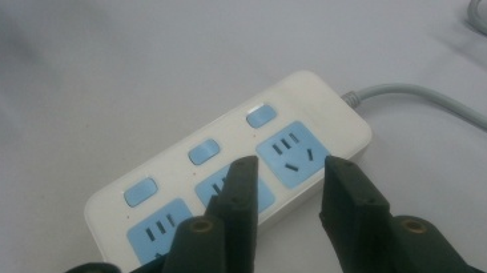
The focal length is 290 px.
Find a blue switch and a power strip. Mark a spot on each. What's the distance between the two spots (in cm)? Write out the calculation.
Blue switch: at (143, 189), depth ≈ 16.3 cm
Power strip: at (294, 125), depth ≈ 17.9 cm
Difference in the image plane ≈ 9.5 cm
Depth difference = 17.9 − 16.3 = 1.6 cm
Total distance = √(difference in the image plane² + depth difference²) = √(9.5² + 1.6²) = 9.6 cm
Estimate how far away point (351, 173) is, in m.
0.088
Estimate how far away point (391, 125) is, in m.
0.212
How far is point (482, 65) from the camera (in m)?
0.236
